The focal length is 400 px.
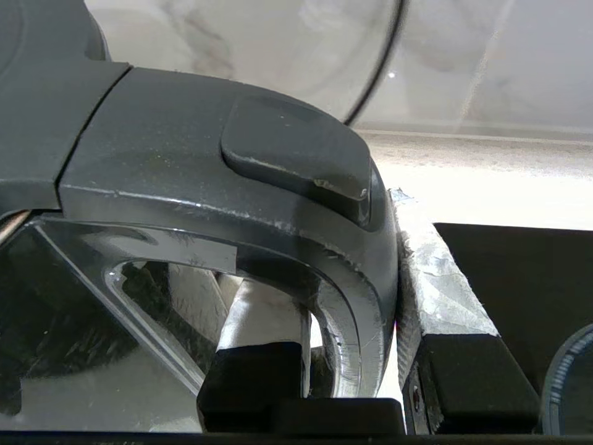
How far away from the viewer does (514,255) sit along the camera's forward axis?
35.6cm

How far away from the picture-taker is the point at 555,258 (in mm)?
352

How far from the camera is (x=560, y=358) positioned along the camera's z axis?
0.300 metres

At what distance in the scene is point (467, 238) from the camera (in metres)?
0.370

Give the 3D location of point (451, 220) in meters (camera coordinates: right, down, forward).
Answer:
(0.151, -0.002, 0.386)

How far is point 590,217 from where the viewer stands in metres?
0.368

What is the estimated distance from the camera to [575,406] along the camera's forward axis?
0.279 metres

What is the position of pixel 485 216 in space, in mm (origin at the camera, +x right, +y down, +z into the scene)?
(185, -6, 386)

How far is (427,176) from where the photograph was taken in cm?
41.9

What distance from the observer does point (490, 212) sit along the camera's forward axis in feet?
1.272

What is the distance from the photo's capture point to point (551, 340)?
0.308 meters
